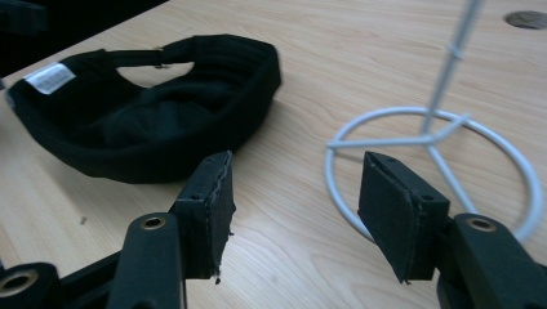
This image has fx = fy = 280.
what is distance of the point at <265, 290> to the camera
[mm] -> 162 mm
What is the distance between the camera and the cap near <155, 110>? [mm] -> 244 mm
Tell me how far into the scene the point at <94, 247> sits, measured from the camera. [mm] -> 196 mm
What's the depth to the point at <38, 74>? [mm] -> 246 mm
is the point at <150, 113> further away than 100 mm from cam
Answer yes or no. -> yes
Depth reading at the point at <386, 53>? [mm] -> 313 mm
